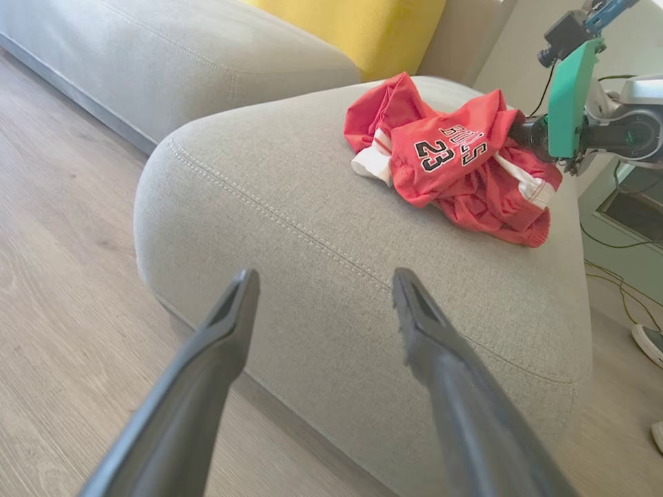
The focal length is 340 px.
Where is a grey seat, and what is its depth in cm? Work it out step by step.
Pixel: (282, 206)
Endpoints: (142, 173), (589, 388)
Size in the image = sqrt((589 - 142)^2 + (388 - 173)^2) = 496 px
Actual size: about 51.1 cm
Distance from the camera = focal length * actual size / size in the image = 340 * 51.1 / 496 = 35.0 cm
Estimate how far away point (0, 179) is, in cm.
67.8
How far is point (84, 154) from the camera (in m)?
0.811
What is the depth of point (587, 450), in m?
0.599
